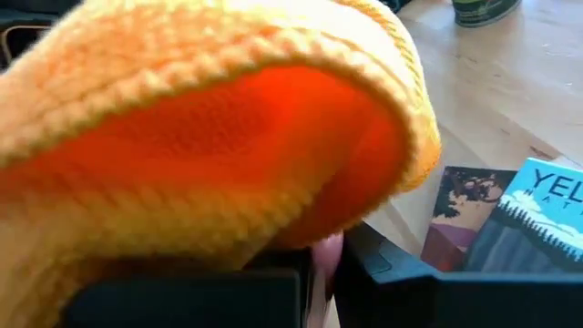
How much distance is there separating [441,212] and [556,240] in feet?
0.248

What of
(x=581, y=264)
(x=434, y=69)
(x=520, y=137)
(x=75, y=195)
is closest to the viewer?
(x=75, y=195)

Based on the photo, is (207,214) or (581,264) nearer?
(207,214)

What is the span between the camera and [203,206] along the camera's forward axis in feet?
0.217

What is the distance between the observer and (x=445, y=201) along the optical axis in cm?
25.4

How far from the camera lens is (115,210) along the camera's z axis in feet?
0.200

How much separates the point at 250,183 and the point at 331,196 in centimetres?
2.1

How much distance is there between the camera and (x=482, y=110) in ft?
0.952

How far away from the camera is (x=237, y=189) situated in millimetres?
71

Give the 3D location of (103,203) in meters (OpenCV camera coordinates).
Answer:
(-0.039, 0.008, 0.061)

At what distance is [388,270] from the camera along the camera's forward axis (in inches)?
2.35

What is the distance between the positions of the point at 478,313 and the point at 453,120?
12.22 inches

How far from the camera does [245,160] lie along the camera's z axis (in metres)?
0.073

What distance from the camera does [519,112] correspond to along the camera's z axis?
26.8cm

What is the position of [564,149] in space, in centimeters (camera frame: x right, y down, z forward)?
(21.6, -1.1, 23.0)

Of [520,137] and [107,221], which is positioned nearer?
[107,221]
